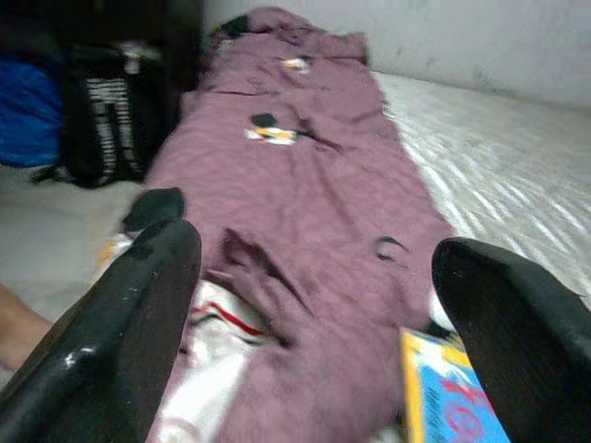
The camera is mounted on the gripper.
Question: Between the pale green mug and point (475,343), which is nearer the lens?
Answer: Not in view

Question: Where in the image can you see a dark striped bag?
Answer: (102,119)

